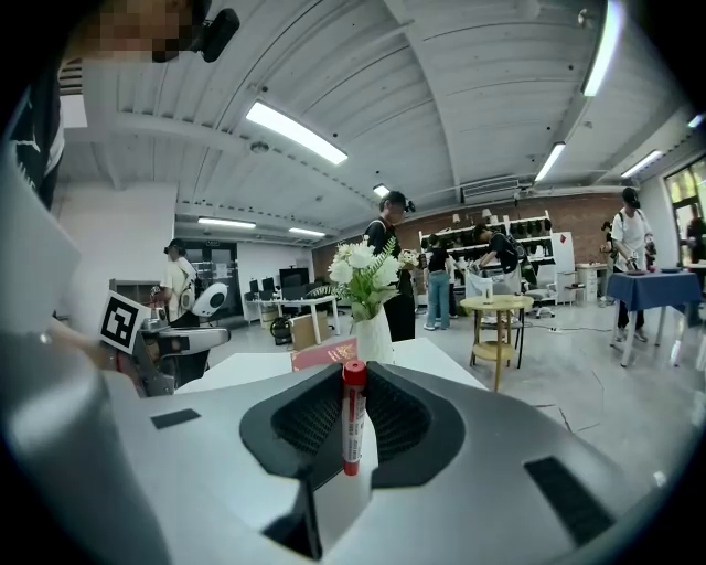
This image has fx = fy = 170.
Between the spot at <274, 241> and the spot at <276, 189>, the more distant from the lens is the spot at <274, 241>.
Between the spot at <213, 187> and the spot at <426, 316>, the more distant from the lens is the spot at <426, 316>.
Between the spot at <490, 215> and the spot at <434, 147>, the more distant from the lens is the spot at <490, 215>.
